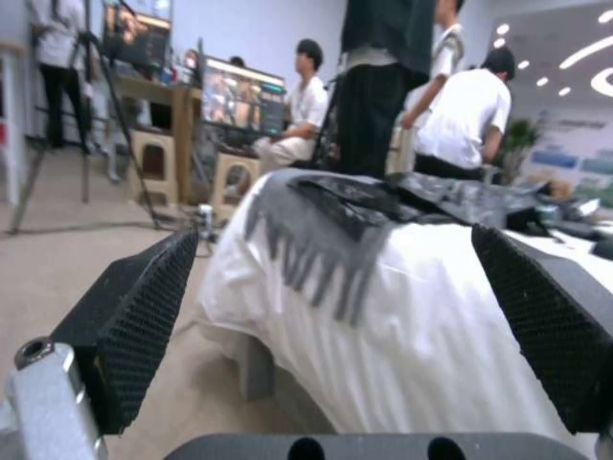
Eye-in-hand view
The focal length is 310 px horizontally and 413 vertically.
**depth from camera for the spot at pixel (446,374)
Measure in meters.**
Depth: 0.376 meters.

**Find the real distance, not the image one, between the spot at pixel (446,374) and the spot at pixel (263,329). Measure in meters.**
Somewhere around 0.459 meters.

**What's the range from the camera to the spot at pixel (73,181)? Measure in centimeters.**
It's 234.1 centimeters away.

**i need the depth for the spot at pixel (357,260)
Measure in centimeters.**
It's roughly 48.0 centimeters from the lens.

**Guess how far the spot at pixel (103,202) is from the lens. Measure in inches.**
83.6 inches.

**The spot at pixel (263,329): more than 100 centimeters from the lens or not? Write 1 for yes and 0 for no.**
0

